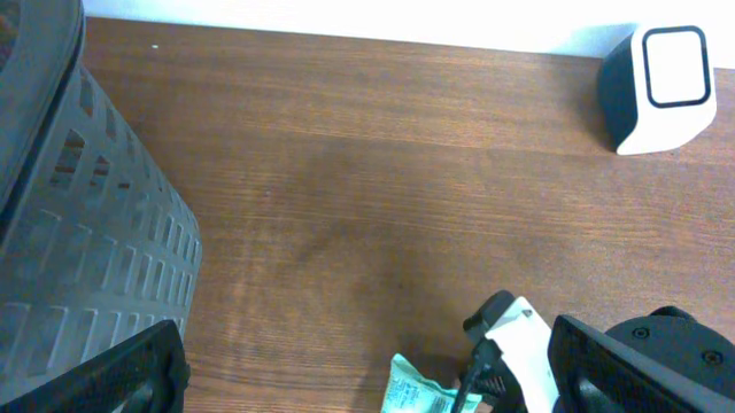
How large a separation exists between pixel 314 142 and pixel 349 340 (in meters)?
0.22

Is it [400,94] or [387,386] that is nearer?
[387,386]

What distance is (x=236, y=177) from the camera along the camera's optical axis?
0.42 m

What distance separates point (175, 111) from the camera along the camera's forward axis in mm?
442

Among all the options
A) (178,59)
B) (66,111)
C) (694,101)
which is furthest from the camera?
(178,59)

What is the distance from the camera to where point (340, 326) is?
0.37 metres

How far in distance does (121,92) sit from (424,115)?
1.210 feet

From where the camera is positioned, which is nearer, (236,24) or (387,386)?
(387,386)

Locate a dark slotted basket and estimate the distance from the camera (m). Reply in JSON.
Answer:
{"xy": [79, 240], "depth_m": 0.177}

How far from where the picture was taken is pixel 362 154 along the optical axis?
432 mm

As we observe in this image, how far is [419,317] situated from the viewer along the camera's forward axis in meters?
0.37

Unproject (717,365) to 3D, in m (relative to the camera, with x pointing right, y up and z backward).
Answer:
(0.147, -0.067, -0.156)

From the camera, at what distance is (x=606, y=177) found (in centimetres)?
43.4

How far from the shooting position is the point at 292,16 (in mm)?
468

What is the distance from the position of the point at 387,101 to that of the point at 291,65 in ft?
0.43

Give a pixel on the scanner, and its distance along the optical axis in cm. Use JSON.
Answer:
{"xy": [659, 85], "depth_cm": 39.1}

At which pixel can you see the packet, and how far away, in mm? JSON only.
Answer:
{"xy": [419, 395], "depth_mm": 318}

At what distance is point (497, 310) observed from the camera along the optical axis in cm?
25.9

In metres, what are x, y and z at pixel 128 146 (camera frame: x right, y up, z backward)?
(-0.142, 0.036, -0.218)

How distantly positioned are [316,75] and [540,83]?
285 millimetres
